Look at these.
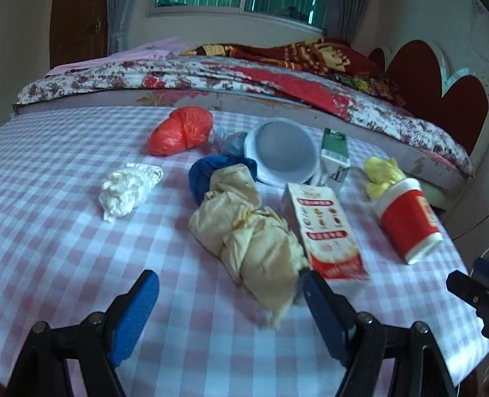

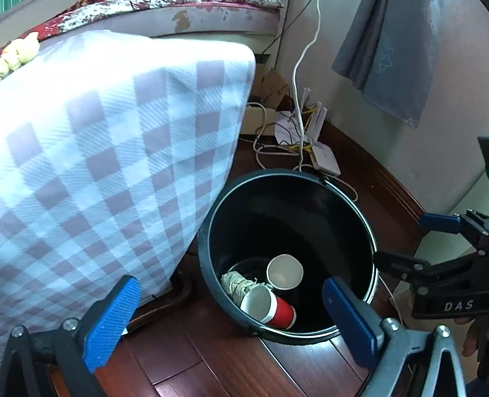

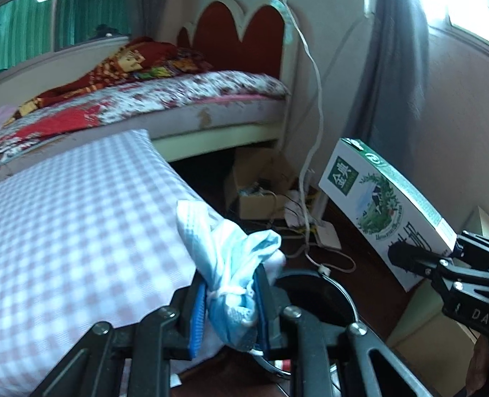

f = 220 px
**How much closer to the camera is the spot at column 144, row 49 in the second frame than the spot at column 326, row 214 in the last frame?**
920 millimetres

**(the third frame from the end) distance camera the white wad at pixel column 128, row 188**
163 millimetres

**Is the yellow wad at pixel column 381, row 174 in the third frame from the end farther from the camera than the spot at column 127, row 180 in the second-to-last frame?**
yes

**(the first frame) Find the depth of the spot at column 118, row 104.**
480 millimetres

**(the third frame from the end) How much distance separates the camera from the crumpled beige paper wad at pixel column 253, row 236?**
146 millimetres

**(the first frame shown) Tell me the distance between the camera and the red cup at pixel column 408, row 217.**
189 millimetres

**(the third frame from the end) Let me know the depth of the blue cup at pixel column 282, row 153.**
260 millimetres

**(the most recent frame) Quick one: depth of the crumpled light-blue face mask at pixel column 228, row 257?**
105 millimetres

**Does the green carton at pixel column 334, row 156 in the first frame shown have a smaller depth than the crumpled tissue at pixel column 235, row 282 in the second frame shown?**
yes

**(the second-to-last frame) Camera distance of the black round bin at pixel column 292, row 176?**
319 millimetres

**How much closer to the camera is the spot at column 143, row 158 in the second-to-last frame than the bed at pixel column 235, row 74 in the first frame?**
389 millimetres

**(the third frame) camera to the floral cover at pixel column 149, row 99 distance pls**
606 millimetres

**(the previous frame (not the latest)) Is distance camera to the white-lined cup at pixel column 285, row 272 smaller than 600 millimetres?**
yes

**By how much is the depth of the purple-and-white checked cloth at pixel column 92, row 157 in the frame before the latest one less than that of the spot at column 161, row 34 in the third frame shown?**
1425 millimetres

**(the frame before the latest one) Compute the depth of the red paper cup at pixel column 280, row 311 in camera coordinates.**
312 millimetres

